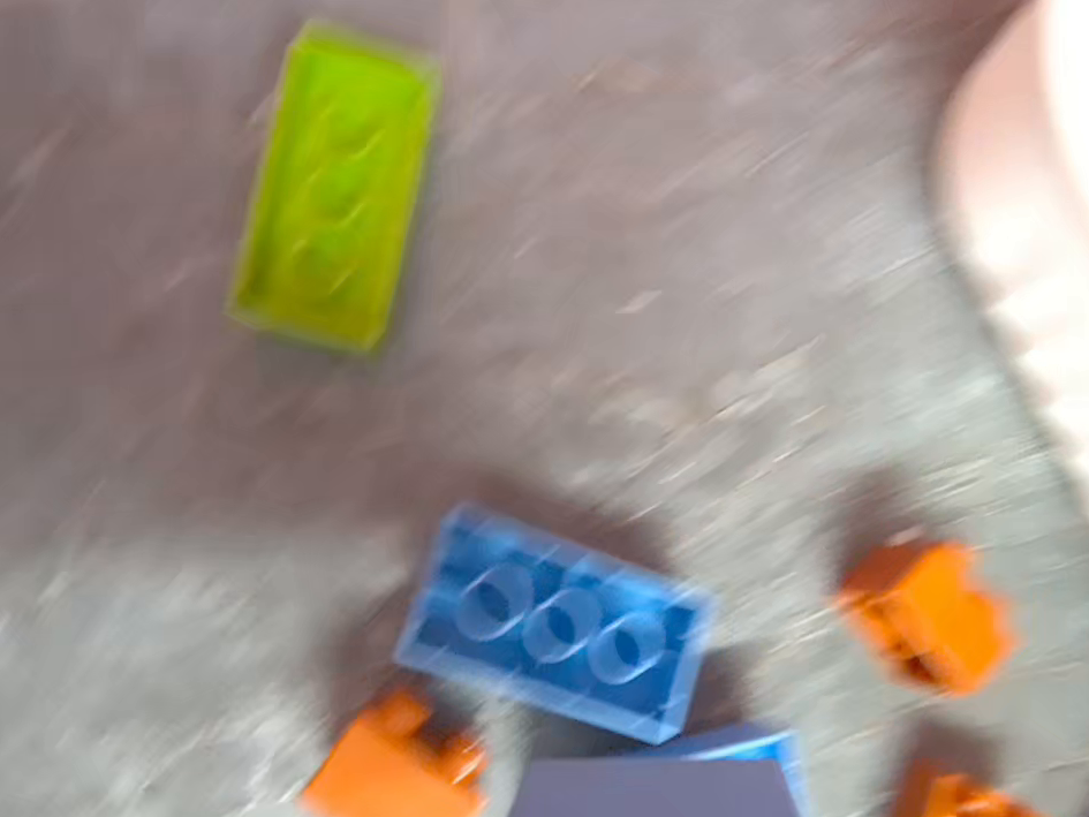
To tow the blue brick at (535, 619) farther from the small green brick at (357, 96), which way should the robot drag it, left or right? right
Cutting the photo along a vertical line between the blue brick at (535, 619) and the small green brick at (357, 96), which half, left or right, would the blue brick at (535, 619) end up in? right
